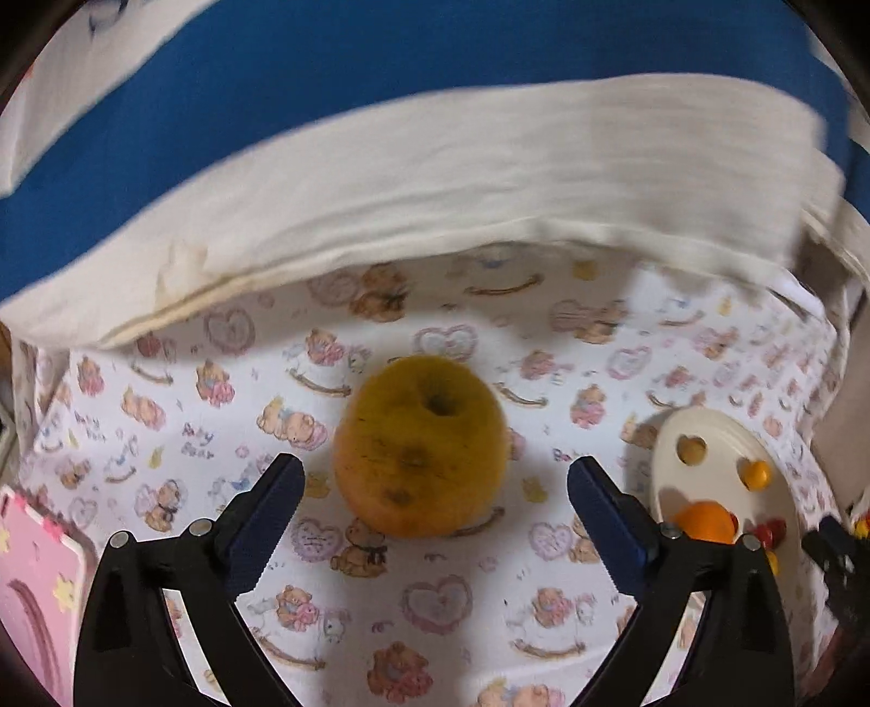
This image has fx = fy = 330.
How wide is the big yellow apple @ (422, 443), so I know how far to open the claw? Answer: ~0.081 m
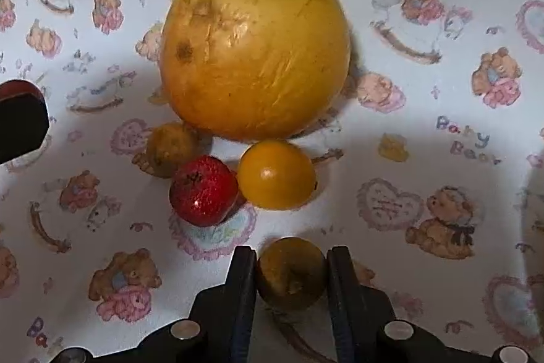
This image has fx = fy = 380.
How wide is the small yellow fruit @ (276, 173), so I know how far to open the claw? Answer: ~0.031 m
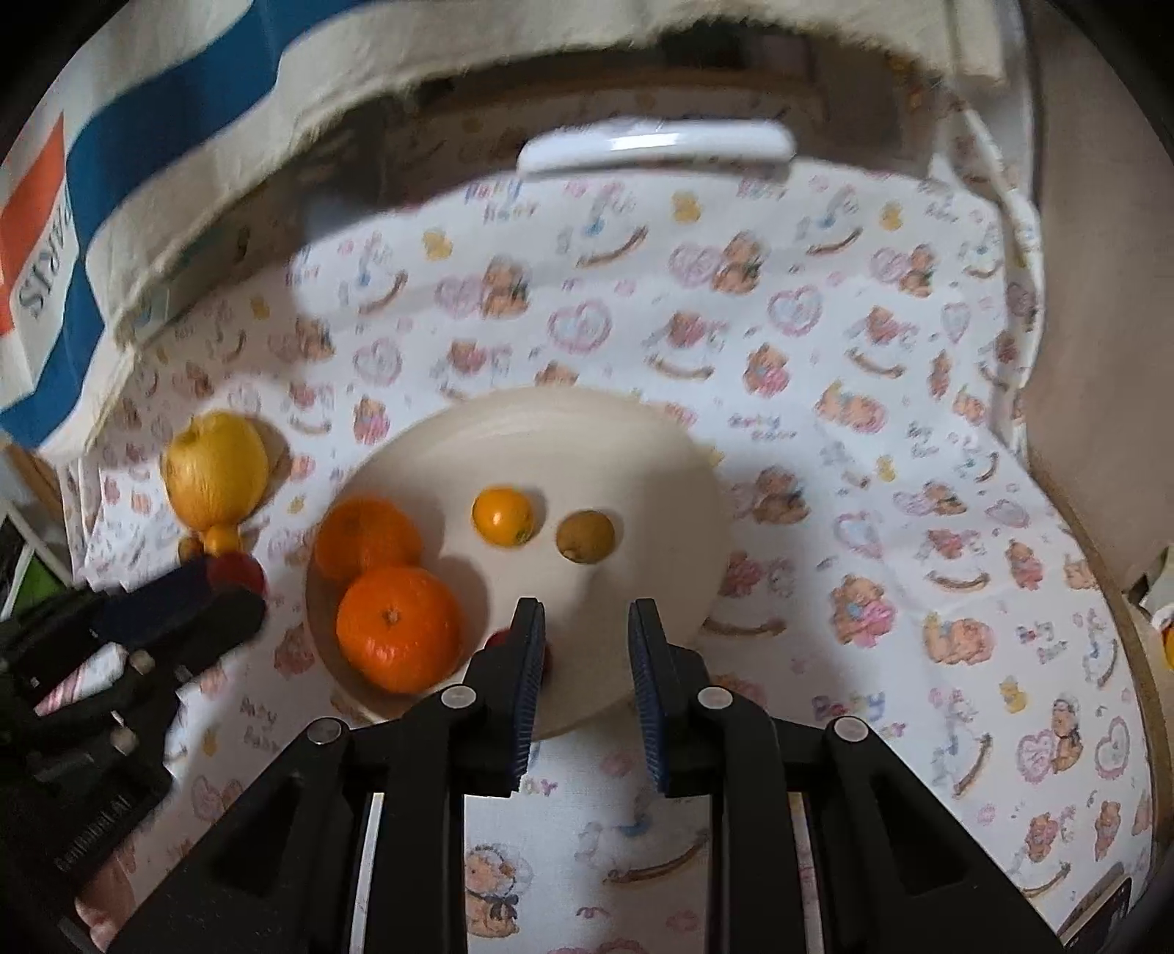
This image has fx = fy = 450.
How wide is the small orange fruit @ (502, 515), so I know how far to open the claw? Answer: ~0.028 m
